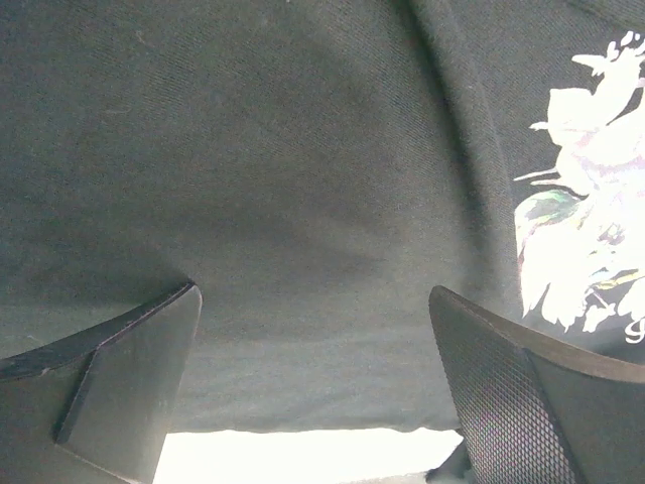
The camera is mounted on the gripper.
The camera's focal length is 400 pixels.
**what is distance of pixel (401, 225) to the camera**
0.149 m.

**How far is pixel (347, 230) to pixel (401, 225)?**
0.021 m.

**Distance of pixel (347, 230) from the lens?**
0.145 m.

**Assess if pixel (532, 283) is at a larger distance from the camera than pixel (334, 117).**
Yes.

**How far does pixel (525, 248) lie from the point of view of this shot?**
0.183 m.

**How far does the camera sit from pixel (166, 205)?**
0.114 m.

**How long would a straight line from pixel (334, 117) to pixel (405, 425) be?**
0.254 m.

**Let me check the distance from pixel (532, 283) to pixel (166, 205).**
0.183 m.

